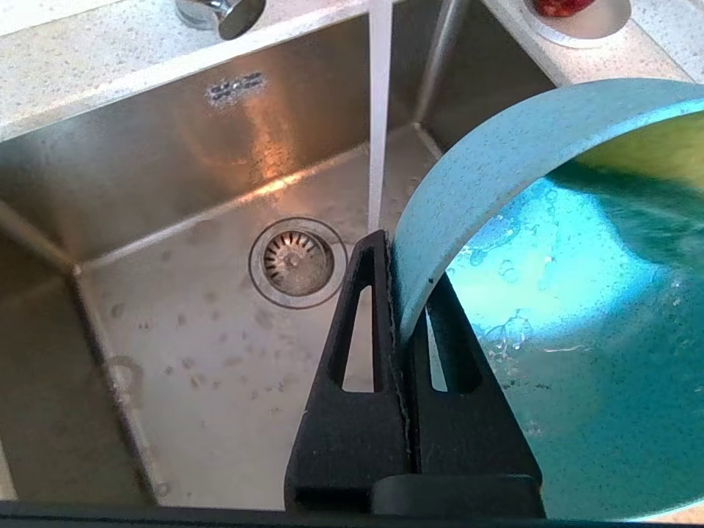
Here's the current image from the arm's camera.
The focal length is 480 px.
Which one is deeper in the image, the drain strainer at <297, 259> or point <686, 199>?

The drain strainer at <297, 259>.

Q: distance between the drain strainer at <297, 259> and point <143, 76>? Roughly is fine.

0.27 m.

please estimate depth for point <630, 215>
Roughly is fine.

0.15 m.

What distance separates point <645, 160> from the camera? Roughly is fine.

0.13 m.

Point <143, 76> or point <469, 174>, farther from camera?

Point <143, 76>.

Find the distance between point <292, 78> and point <267, 56>. Roughly is fine.

0.04 m.

how far away is point <292, 78> from the camera in this shot
Roughly is fine.

0.47 m.

